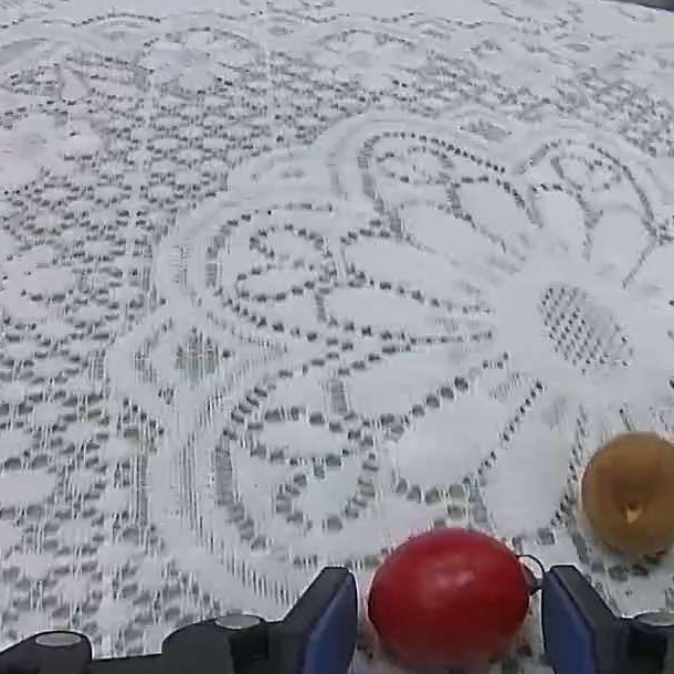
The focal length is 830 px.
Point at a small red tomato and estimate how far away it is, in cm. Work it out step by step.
Position in the image: (446, 598)
Opposite edges: (449, 528), (449, 667)
Apparent size = 667 - 528 = 139 px
True size ~ 2.7 cm
Depth = focal length * true size / apparent size = 830 * 2.7 / 139 = 16.1 cm
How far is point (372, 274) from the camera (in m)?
0.24
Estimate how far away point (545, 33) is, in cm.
39.9
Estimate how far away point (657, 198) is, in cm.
30.3
